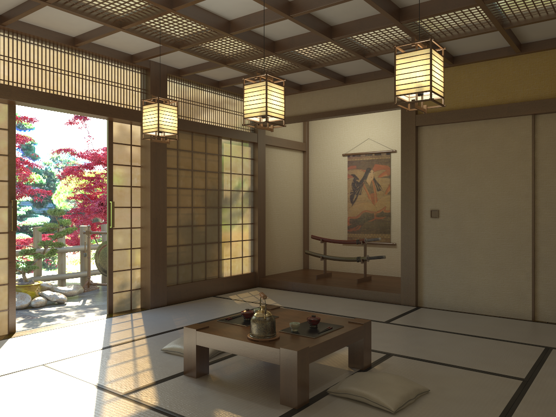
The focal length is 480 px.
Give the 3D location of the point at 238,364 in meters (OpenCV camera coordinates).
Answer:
(-0.30, 1.21, 3.72)

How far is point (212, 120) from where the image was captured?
6753 mm

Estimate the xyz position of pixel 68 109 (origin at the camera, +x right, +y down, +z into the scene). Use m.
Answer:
(-2.16, -1.02, 4.96)

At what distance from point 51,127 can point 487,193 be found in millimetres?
9643

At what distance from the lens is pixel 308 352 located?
2.99 meters

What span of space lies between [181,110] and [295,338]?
4015mm

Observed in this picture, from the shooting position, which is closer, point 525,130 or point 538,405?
point 538,405

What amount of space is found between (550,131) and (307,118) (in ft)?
10.2

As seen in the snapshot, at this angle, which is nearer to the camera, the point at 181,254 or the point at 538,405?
the point at 538,405

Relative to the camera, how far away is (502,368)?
3631 mm

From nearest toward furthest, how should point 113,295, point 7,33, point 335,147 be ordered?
point 7,33
point 113,295
point 335,147

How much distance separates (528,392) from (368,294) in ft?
10.5

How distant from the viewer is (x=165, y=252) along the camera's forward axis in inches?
235

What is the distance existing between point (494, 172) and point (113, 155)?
4.38 m

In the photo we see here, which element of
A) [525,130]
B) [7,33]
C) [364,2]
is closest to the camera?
[364,2]

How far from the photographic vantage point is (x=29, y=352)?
403 cm

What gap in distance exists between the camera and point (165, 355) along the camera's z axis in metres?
3.95

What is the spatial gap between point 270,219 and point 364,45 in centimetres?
336

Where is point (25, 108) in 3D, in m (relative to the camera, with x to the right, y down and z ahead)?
(-5.65, -2.23, 10.78)

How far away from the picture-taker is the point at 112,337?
14.8 ft

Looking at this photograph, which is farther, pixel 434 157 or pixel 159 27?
pixel 434 157

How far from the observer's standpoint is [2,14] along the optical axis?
441 centimetres

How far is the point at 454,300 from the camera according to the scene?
5.72m
